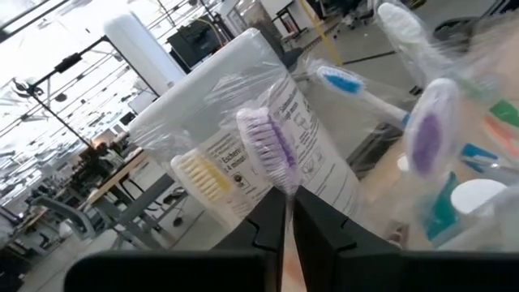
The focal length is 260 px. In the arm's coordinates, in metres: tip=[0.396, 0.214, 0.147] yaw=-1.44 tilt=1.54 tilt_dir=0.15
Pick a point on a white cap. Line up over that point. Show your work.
White cap: pixel (476, 191)
Going straight down, the gripper lands at: (285, 194)
Error right in the image ~ 0.072 m
Error up in the image ~ 0.011 m
Image right, in the arm's axes = (cos(yaw), sin(yaw)) = (cos(-1.44), sin(-1.44)) = (0.130, -0.991)
Image up, in the arm's axes = (-sin(yaw), cos(yaw)) = (0.991, 0.130)
Move = error right * image right + error up * image up = 0.072 * (0.130, -0.991) + 0.011 * (0.991, 0.130) = (0.020, -0.070) m
Goal = tip + move = (0.396, 0.214) + (0.020, -0.070) = (0.416, 0.144) m
Distance to move = sqrt(0.020**2 + (-0.070)**2) = 0.073 m
Lined up to begin with (within 0.02 m)? 0.073 >= 0.02, so no
